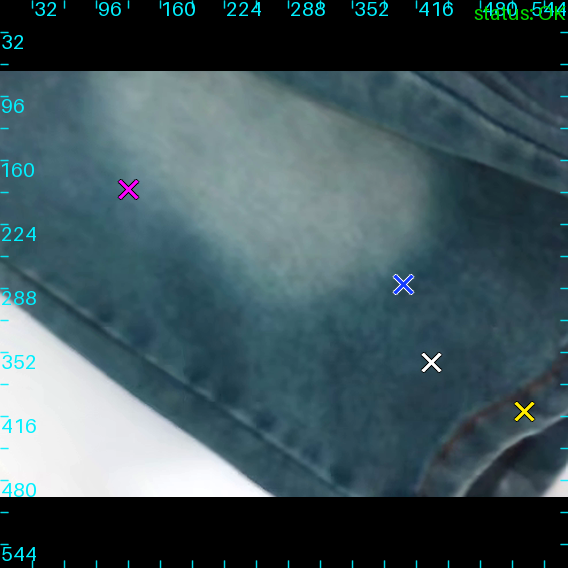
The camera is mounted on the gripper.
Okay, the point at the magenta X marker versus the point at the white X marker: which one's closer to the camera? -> The point at the white X marker is nearer the lens.
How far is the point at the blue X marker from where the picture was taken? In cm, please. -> The camera is 25.5 cm from the point at the blue X marker.
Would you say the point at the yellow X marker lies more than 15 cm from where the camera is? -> yes
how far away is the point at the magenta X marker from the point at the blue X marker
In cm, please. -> 12.9 cm or so.
